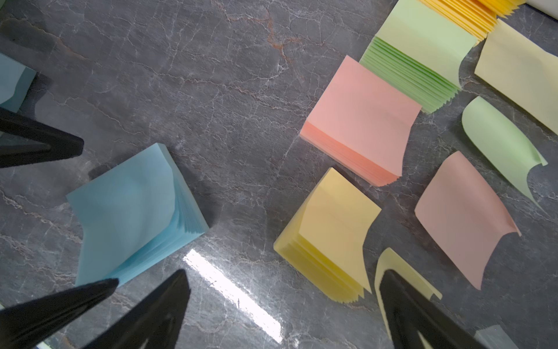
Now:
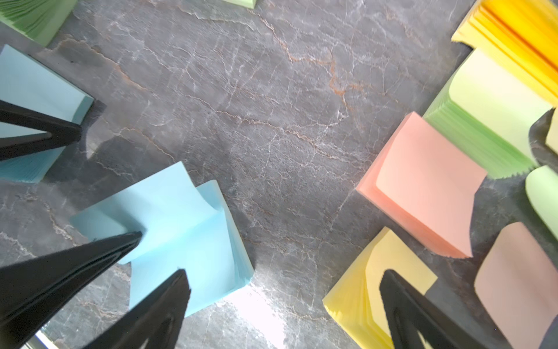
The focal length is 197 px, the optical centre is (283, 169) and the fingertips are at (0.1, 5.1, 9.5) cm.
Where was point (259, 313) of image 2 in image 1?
[212, 261]
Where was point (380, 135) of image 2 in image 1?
[320, 83]
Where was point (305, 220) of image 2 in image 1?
[251, 169]
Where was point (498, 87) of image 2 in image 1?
[428, 27]
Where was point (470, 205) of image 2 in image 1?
[407, 136]
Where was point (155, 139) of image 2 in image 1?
[100, 105]
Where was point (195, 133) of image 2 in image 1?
[139, 96]
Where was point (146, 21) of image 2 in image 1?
out of view
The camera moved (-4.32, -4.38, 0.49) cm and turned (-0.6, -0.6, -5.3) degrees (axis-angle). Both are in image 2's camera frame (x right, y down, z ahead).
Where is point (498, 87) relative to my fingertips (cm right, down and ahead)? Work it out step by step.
In image 1: (428, 27)
Lens distortion: small
Without the rotation = (428, 27) rotated by (0.6, 0.6, 5.3) degrees = (445, 37)
Shift in x = 445 - 498 = -53 px
Pixels from centre = 445 - 283 = 162 px
Depth = (focal length * move right - pixels from centre * move ahead) / shift = (197 * (-4.32) - 162 * 0.49) / (-53) = (-851.04 - 79.38) / (-53) = -930.42 / (-53) = 17.6 cm
Right of the camera ~ 19.3 cm
Down from the camera ~ -6.8 cm
Offset = (right, down, depth) - fingertips = (19.3, -6.8, 17.6) - (0.1, 5.1, 9.5) = (19.2, -11.9, 8.1) cm
Between the fingers? no
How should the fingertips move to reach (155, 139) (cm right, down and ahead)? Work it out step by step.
In image 1: (100, 105)
Lens distortion: small
Without the rotation = (100, 105) rotated by (0.6, 0.6, 5.3) degrees = (110, 87)
Shift in y = 87 - 139 = -52 px
Pixels from centre = 87 - 169 = -82 px
Depth = (focal length * move down - pixels from centre * move ahead) / shift = (197 * (-4.38) - (-82) * 0.49) / (-52) = (-862.86 - (-40.18)) / (-52) = -822.68 / (-52) = 15.8 cm
Right of the camera = (x - centre x) * depth / focal length = (155 - 283) * 15.8 / 197 = -10.3 cm
Down from the camera = (y - centre y) * depth / focal length = (139 - 169) * 15.8 / 197 = -2.4 cm
Offset = (right, down, depth) - fingertips = (-10.3, -2.4, 15.8) - (0.1, 5.1, 9.5) = (-10.4, -7.5, 6.3) cm
Between the fingers? no
